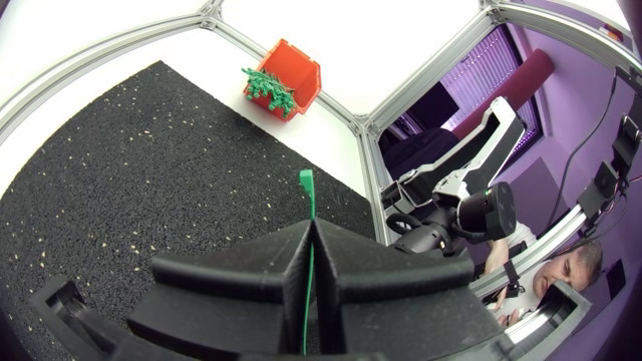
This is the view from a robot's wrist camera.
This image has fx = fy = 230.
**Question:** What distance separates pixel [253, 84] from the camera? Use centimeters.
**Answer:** Approximately 35.6 centimeters.

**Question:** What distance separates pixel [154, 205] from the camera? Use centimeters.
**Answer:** Approximately 21.6 centimeters.

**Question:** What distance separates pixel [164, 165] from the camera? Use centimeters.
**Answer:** Approximately 25.3 centimeters.

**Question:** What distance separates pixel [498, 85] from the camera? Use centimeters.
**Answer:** Approximately 213.3 centimeters.

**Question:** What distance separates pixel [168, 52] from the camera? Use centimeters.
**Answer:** Approximately 40.4 centimeters.

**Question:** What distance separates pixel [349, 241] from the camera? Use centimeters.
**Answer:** Approximately 6.7 centimeters.

